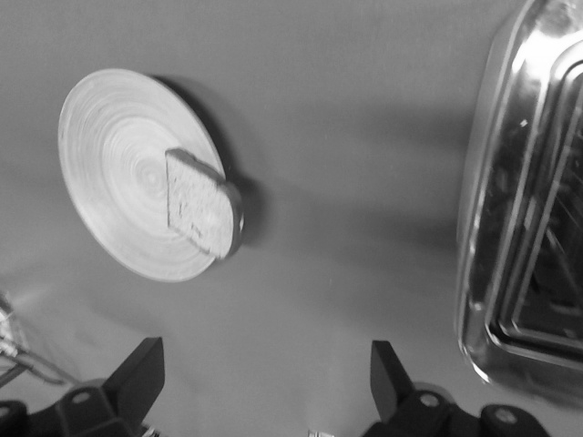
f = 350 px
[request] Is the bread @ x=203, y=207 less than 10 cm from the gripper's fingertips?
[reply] No.
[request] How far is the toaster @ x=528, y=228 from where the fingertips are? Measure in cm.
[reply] 14.7
